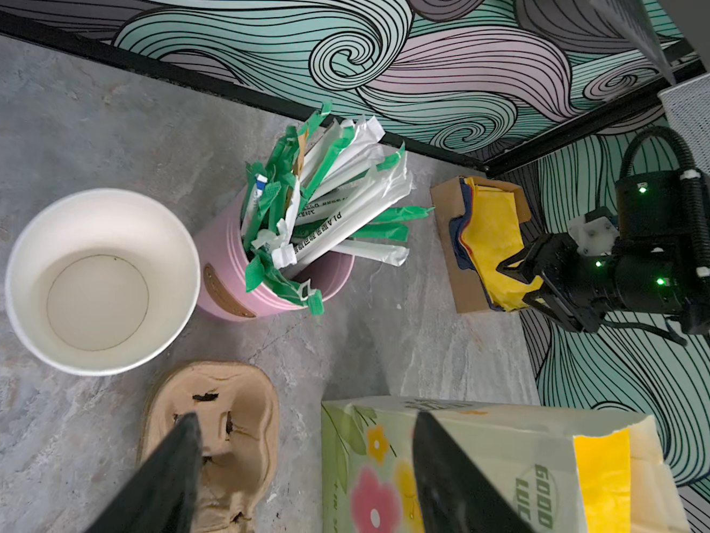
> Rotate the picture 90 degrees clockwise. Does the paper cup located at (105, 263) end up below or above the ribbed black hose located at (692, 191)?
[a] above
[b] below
a
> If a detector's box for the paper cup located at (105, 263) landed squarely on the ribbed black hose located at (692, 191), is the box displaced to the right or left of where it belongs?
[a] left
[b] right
b
